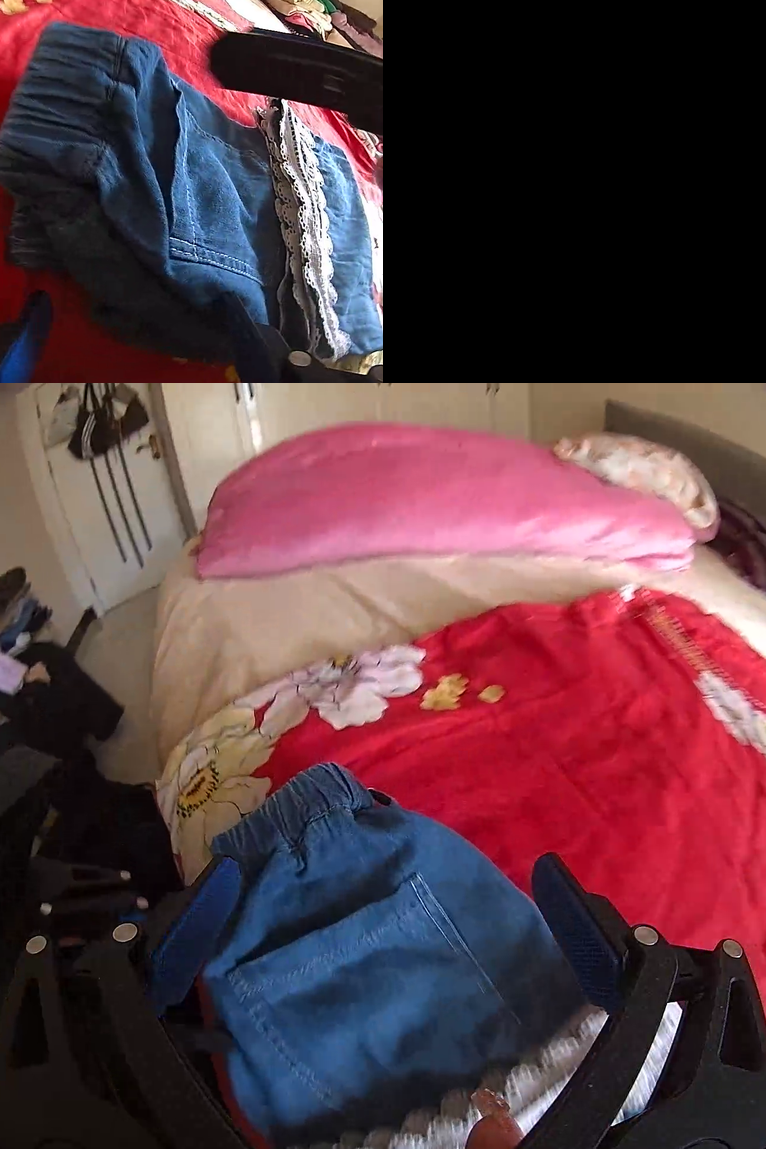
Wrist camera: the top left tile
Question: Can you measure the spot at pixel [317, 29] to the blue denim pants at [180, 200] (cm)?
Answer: The vector from the spot at pixel [317, 29] to the blue denim pants at [180, 200] has a length of 198.3 centimetres.

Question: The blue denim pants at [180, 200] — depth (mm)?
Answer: The range from the camera to the blue denim pants at [180, 200] is 130 millimetres.

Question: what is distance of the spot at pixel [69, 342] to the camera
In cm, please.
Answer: The spot at pixel [69, 342] is at a depth of 11.6 centimetres.

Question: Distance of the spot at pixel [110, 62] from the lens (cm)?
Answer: The spot at pixel [110, 62] sits 11.7 centimetres from the camera.

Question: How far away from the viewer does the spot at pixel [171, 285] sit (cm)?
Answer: Relative to the camera, the spot at pixel [171, 285] sits at a depth of 10.9 centimetres.

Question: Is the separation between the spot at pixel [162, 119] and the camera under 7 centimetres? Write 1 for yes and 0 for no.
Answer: 0

